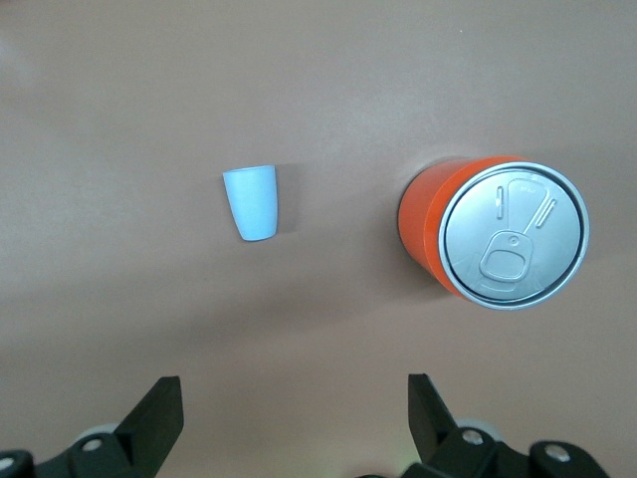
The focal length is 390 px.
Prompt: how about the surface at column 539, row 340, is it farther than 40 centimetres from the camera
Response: Yep.

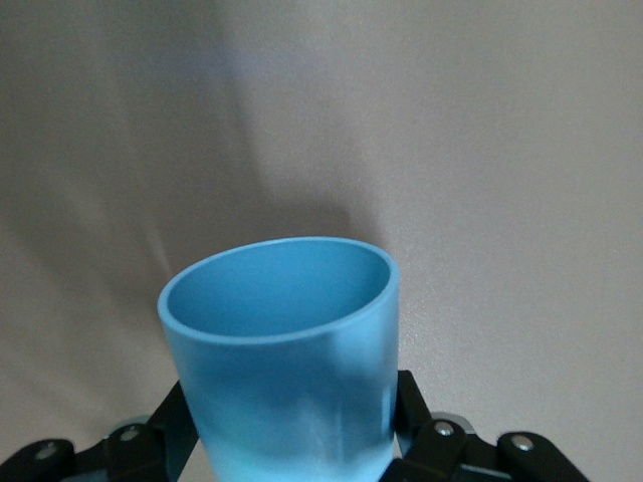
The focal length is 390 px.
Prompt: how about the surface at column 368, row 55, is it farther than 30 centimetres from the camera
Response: Nope.

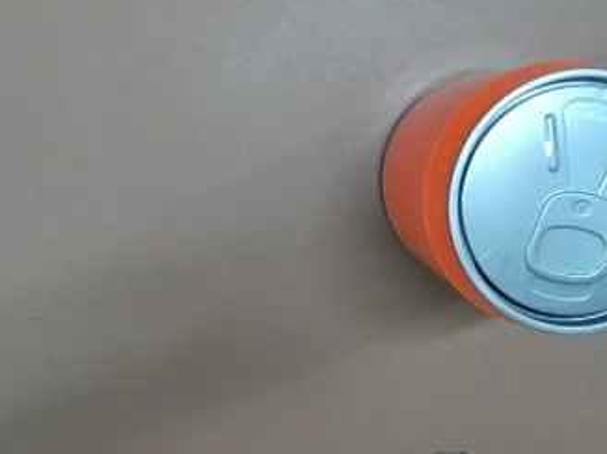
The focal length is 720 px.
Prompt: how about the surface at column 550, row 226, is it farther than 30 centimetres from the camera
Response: Yep.

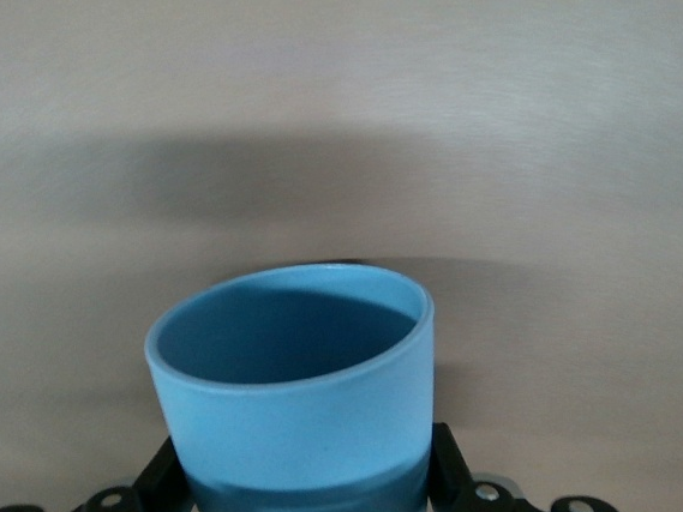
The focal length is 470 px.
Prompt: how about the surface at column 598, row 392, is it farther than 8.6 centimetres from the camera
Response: Yep.

